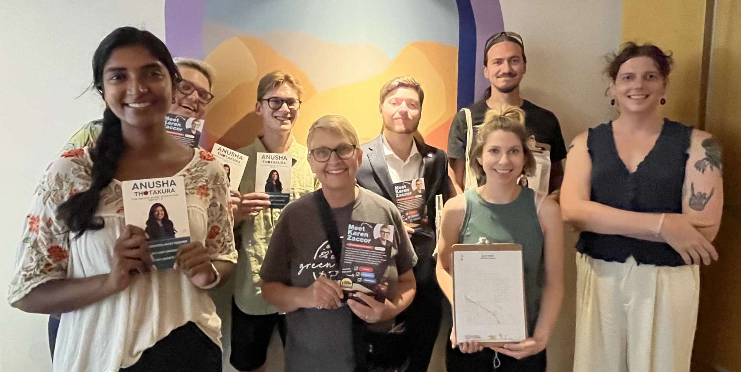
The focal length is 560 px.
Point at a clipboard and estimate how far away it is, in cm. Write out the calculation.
Position in the image: (521, 283)
Edges: (481, 243), (499, 346)
Span in the image = √((499 − 481)² + (346 − 243)²) = 105 px
Real span ≈ 30.6 cm
Depth = focal length × real span / span in the image = 560 × 30.6 / 105 = 163.2 cm
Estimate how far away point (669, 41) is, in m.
2.23
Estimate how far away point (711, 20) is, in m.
2.12
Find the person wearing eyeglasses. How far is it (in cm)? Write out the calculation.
Position in the image: (181, 104)
Edges: (49, 349), (198, 62)
Span in the image = √((198 − 49)² + (349 − 62)²) = 323 px
Real span ≈ 115.7 cm
Depth = focal length × real span / span in the image = 560 × 115.7 / 323 = 200.6 cm
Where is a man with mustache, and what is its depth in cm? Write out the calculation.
Position in the image: (507, 92)
Edges: (498, 33), (550, 192)
Span in the image = √((550 − 498)² + (192 − 33)²) = 167 px
Real span ≈ 64.4 cm
Depth = focal length × real span / span in the image = 560 × 64.4 / 167 = 216.0 cm
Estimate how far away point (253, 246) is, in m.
2.05
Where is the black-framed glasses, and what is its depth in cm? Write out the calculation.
Position in the image: (328, 151)
Edges: (310, 154), (356, 147)
Span in the image = √((356 − 310)² + (154 − 147)²) = 47 px
Real span ≈ 13.9 cm
Depth = focal length × real span / span in the image = 560 × 13.9 / 47 = 165.6 cm
